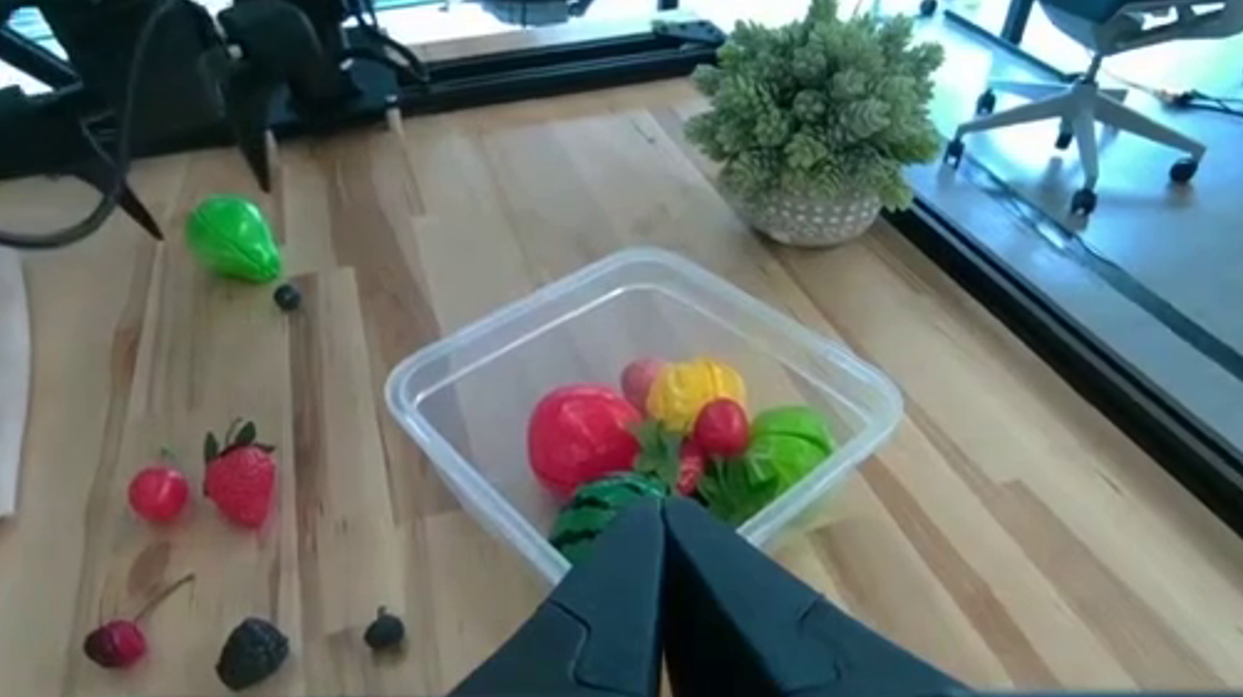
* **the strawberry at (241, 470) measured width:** 0.031 m.
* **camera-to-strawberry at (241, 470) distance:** 0.373 m.
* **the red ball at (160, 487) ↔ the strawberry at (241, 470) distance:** 0.039 m.
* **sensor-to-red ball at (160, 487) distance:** 0.373 m.
